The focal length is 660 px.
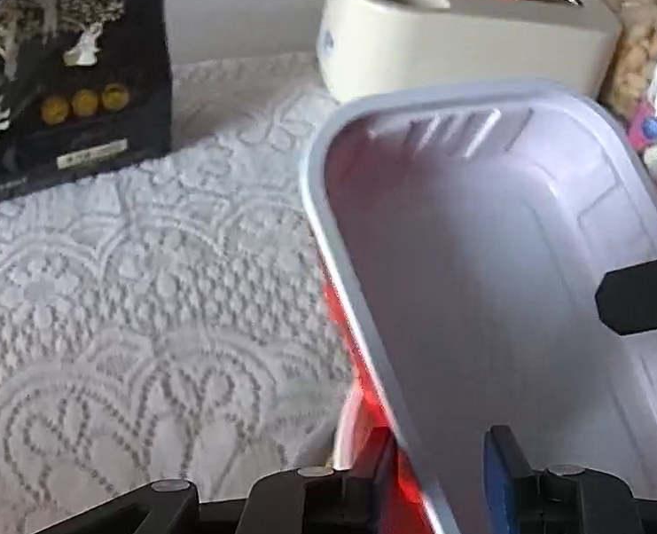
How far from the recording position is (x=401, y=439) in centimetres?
14.3

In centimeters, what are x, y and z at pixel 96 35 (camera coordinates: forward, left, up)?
(37.7, 14.8, 14.1)

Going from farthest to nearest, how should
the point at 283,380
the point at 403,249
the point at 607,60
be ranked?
1. the point at 607,60
2. the point at 283,380
3. the point at 403,249

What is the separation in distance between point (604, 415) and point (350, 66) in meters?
0.361

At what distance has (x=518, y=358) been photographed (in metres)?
0.187

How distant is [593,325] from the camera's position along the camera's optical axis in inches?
7.69

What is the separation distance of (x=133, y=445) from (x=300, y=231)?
17.5cm

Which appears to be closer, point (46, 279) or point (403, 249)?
point (403, 249)

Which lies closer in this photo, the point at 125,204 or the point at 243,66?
the point at 125,204

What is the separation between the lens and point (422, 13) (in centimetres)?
43.8

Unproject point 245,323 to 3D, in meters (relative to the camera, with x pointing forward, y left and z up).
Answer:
(0.362, 0.046, -0.030)

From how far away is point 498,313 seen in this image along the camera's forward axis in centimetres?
19.0

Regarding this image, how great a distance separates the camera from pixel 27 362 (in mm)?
324

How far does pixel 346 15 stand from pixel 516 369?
35.1 cm

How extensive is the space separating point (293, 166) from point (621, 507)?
398 mm

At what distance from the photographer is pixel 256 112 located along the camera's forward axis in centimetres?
50.1

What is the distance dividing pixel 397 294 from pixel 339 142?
45 millimetres

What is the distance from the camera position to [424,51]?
462 millimetres

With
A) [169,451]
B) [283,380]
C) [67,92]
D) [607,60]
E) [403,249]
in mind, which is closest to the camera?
[403,249]

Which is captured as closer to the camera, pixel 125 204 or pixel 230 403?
pixel 230 403

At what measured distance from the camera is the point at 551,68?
1.618 feet

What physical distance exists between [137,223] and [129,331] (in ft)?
0.278

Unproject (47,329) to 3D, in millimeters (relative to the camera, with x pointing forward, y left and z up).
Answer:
(340, 155, -33)
